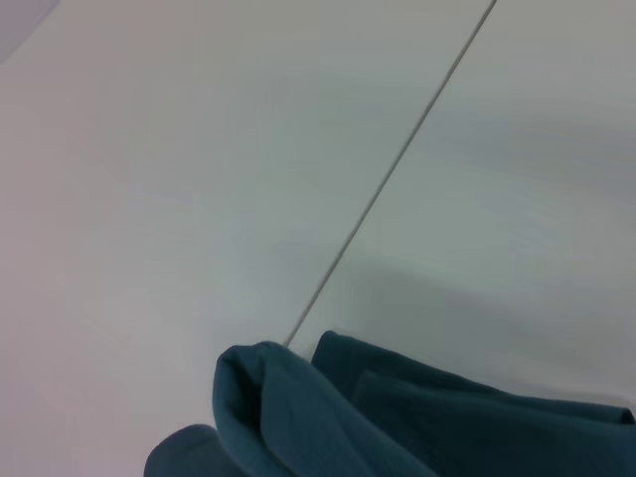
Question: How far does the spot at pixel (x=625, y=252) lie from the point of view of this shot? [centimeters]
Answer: 37.9 centimeters

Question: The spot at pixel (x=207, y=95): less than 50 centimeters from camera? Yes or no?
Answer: No

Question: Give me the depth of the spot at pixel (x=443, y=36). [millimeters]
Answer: 538 millimeters

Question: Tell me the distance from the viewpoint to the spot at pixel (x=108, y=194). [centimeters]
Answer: 59.1 centimeters

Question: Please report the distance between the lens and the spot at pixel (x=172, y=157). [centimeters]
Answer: 58.6 centimeters

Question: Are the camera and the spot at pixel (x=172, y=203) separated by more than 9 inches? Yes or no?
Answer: Yes

